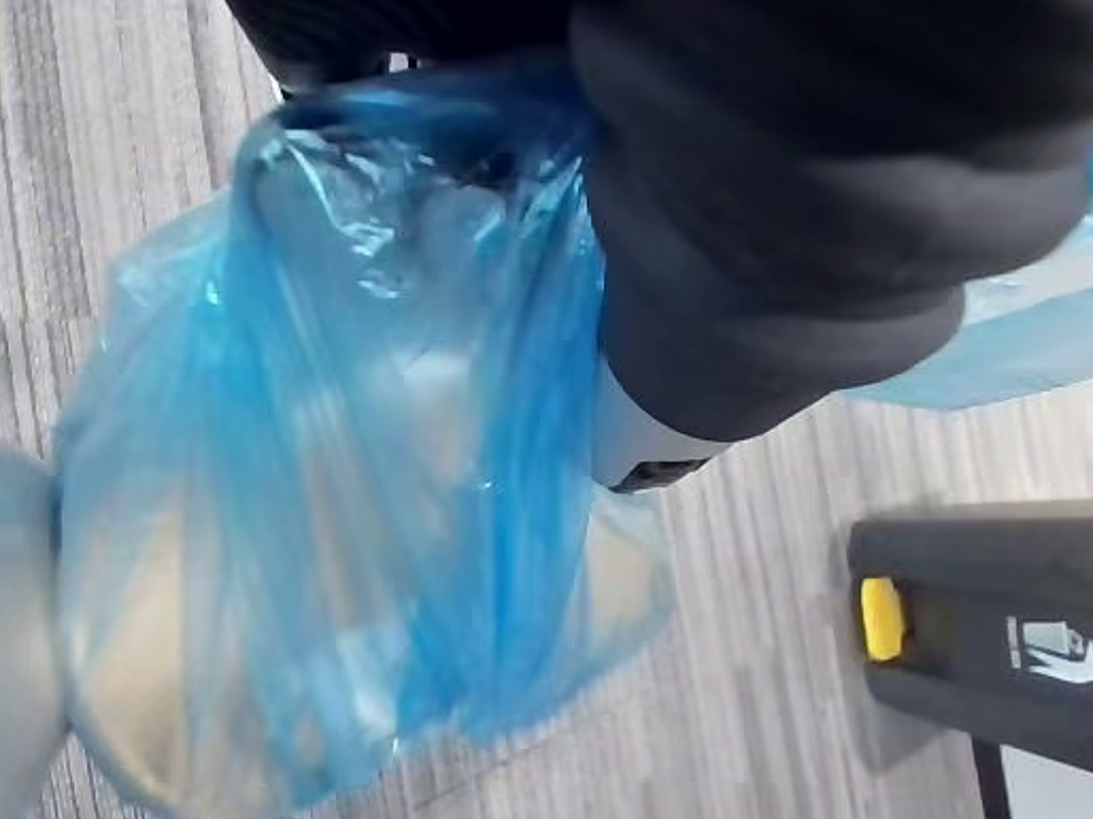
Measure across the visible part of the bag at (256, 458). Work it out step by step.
Real size ~ 9.4 cm
Edge pixels: (64, 492), (590, 401)
Size in pixels = sqrt((590 - 64)**2 + (492 - 401)**2) = 534 px
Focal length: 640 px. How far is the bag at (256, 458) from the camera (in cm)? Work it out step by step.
Distance from the camera = focal length * real size / size in pixels = 640 * 9.4 / 534 = 11.3 cm
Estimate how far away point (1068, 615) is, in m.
0.79
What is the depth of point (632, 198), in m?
0.07
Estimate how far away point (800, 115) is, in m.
0.05
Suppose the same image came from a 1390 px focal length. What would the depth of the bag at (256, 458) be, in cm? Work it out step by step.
Distance from the camera = focal length * real size / size in pixels = 1390 * 9.4 / 534 = 24.5 cm
